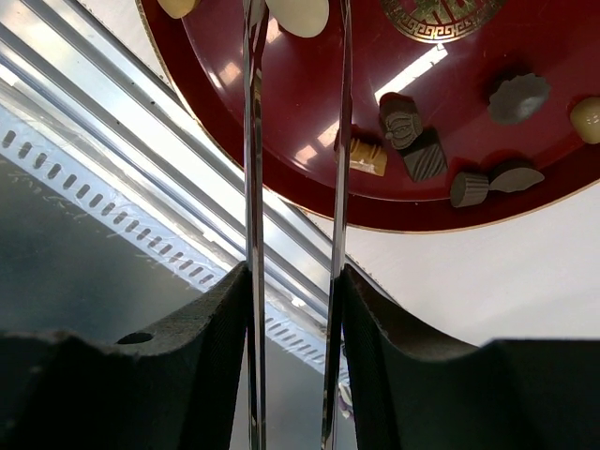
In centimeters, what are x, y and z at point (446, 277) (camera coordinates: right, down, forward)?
(12.4, 4.5, 31.3)

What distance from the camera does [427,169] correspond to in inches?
8.99

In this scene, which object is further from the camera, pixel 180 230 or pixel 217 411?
pixel 180 230

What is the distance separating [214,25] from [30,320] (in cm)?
36.4

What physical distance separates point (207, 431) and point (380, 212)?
0.661ft

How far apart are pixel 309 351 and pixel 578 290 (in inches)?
10.02

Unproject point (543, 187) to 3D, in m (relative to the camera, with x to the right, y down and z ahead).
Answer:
(0.155, -0.024, 0.233)

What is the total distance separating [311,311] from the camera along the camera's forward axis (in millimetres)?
349

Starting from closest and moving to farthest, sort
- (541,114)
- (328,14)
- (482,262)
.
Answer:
1. (328,14)
2. (541,114)
3. (482,262)

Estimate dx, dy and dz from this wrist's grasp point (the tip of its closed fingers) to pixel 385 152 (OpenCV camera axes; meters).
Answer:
(0.055, -0.063, 0.078)

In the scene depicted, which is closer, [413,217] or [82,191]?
[413,217]

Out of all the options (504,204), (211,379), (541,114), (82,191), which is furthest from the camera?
(82,191)

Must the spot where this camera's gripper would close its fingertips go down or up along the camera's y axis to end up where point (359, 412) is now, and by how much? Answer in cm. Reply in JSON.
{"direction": "down", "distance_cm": 2.8}

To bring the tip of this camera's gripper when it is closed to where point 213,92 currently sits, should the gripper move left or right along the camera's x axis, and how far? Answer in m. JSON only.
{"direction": "left", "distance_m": 0.050}

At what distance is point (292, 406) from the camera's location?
470 mm

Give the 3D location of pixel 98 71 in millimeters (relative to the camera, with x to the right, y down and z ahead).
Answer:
(-124, -93, 222)

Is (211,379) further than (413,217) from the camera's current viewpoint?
No

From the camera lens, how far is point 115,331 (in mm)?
387

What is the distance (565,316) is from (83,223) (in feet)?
1.42

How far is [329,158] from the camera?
0.807ft

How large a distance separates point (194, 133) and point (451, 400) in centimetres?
23.4

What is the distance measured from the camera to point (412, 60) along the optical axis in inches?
8.03

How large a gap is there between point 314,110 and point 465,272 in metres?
0.19

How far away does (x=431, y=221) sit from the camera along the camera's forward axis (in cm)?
25.2

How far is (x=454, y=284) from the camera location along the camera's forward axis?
1.045ft

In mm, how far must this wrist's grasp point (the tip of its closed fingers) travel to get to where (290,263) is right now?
165

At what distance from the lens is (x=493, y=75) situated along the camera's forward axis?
0.21 m
